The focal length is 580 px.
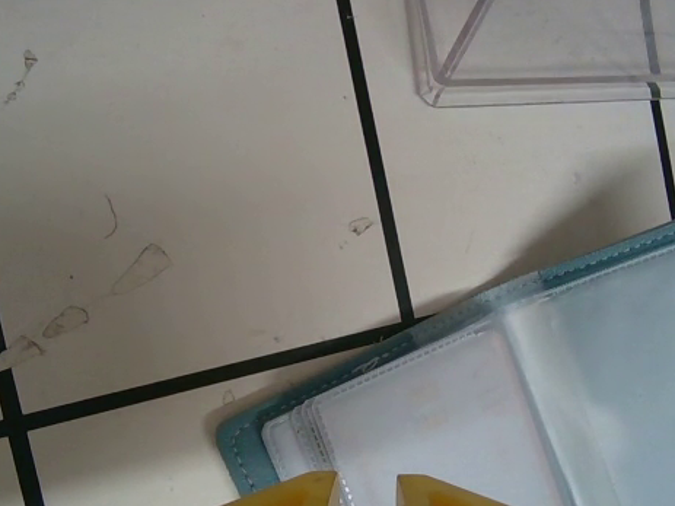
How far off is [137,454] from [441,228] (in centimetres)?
9.9

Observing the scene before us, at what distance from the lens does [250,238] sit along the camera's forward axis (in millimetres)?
150

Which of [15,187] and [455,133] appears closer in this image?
[15,187]

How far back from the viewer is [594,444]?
15.6 centimetres

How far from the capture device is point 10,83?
0.454 ft

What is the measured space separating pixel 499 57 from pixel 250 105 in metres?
0.075

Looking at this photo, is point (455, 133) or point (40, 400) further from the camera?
point (455, 133)

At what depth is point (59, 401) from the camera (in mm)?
135

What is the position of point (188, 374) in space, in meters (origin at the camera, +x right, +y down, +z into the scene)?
(-0.037, 0.030, 0.143)

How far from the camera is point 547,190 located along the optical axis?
17.4 centimetres

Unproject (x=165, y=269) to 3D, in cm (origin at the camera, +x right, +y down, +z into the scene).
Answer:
(-4.2, 0.4, 14.4)

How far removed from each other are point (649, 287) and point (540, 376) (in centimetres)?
3.8

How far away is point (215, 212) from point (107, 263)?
0.094ft

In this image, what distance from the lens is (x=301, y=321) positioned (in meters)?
0.152

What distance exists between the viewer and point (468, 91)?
0.168 m

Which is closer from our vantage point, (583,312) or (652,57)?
(583,312)

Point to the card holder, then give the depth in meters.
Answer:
[245,448], 0.140 meters

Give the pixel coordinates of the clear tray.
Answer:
(569, 38)

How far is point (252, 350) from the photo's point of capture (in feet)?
0.485
